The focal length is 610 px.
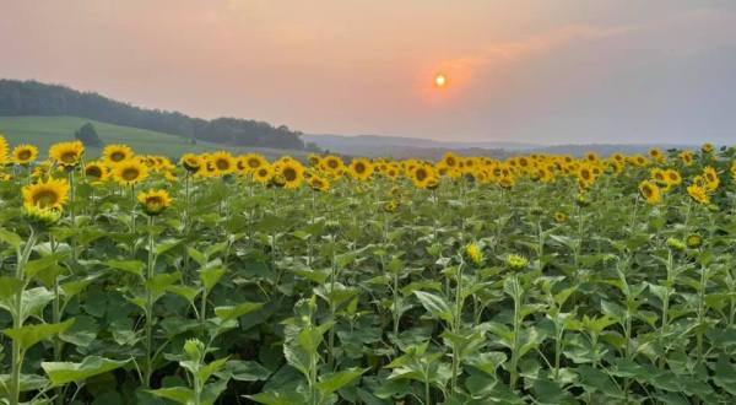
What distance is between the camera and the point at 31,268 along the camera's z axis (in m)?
2.27

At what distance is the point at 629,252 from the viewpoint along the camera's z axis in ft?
17.4

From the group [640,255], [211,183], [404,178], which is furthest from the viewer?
[404,178]

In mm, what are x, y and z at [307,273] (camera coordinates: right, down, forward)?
(-360, 418, 3611)

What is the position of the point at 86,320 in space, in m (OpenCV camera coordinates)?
(-1.35, 0.57, 2.91)

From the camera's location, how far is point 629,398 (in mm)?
3242

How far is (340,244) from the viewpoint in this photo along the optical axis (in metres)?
5.16

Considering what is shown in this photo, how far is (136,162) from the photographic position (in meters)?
4.82

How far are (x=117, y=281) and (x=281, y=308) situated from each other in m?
1.05

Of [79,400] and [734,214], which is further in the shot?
[734,214]

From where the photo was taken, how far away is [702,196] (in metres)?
6.16

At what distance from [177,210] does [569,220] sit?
13.9 ft

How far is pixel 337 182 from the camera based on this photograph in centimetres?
1168

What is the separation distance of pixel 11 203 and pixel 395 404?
349 centimetres

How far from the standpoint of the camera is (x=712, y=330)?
12.2 ft

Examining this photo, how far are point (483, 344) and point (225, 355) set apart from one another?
152 centimetres

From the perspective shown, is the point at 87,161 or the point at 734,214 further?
the point at 734,214

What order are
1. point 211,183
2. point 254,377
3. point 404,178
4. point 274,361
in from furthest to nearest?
point 404,178, point 211,183, point 274,361, point 254,377

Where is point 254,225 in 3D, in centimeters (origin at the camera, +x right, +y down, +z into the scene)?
(-86, 17, 461)

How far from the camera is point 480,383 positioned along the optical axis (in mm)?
2672

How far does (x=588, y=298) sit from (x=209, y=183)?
5252mm

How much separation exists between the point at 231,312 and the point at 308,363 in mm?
519

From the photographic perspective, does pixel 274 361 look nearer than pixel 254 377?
No
